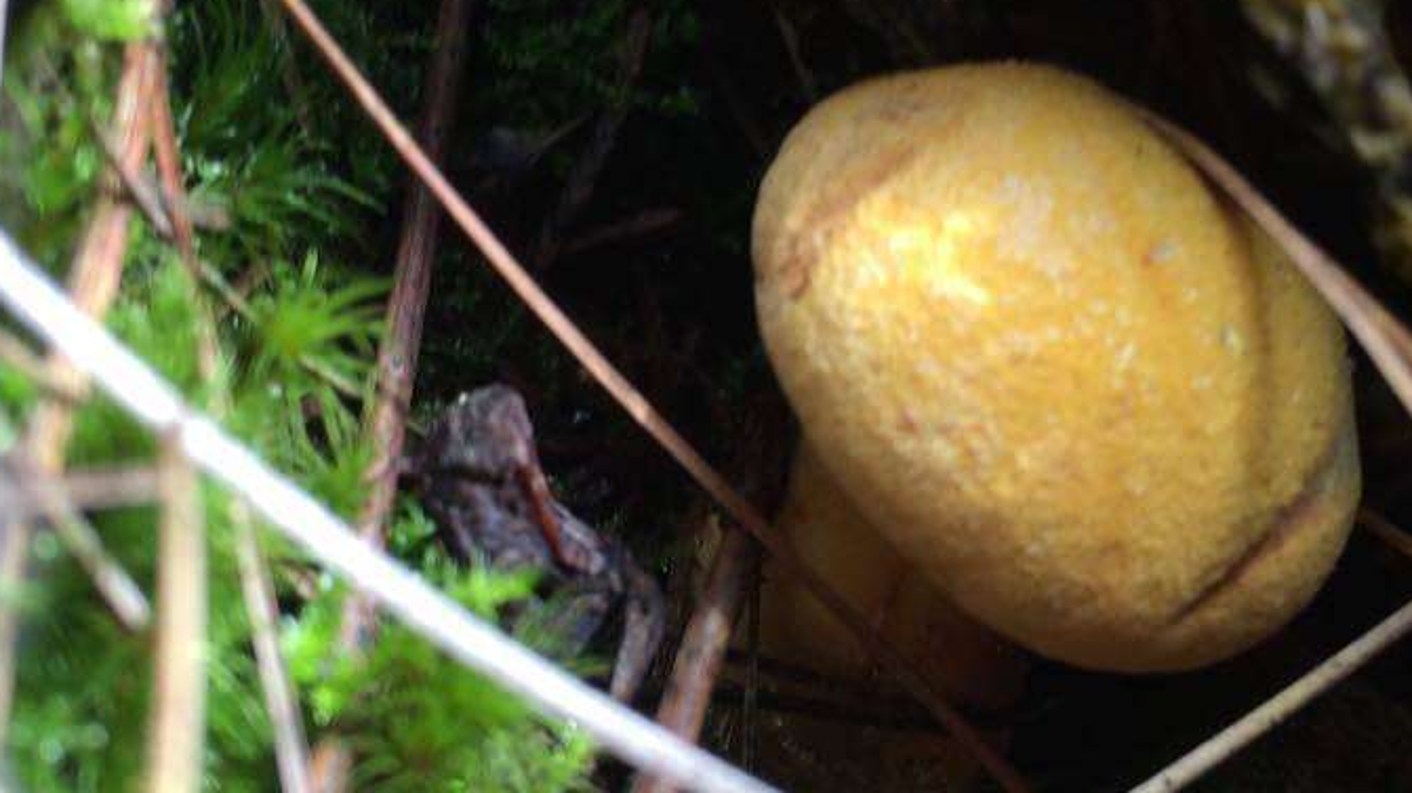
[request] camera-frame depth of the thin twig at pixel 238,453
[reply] 12.0 cm.
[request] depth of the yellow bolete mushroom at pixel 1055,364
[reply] 13.4 cm.
